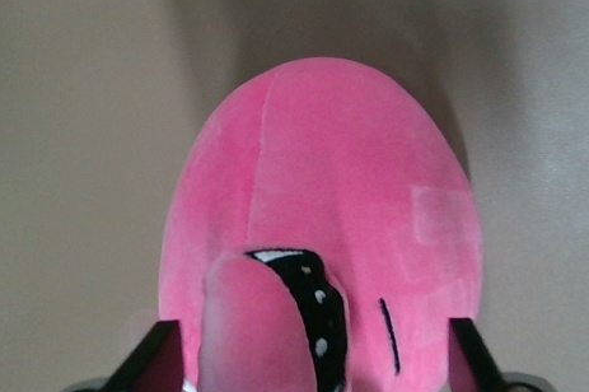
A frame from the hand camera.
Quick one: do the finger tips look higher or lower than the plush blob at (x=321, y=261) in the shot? lower
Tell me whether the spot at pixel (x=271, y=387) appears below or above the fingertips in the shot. below
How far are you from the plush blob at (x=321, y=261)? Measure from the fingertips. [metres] approximately 0.026 m
